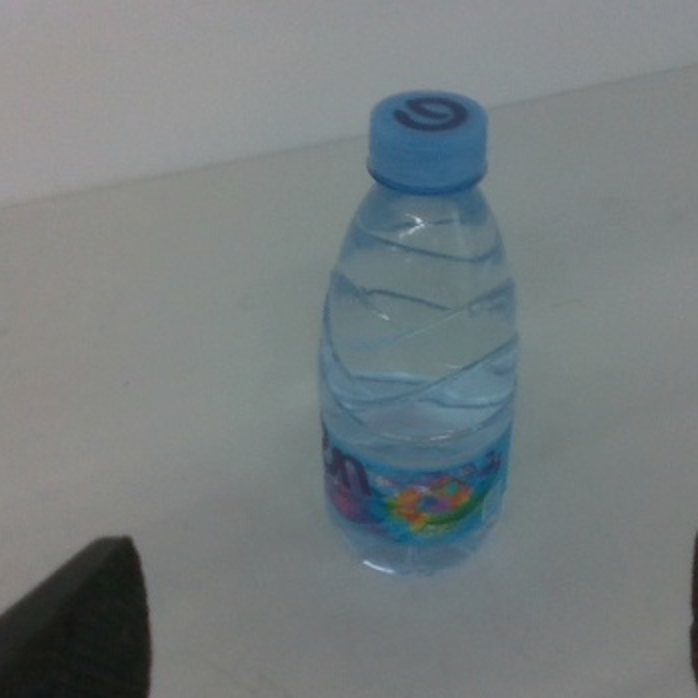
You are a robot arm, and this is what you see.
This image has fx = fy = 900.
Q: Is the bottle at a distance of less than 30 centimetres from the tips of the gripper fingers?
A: yes
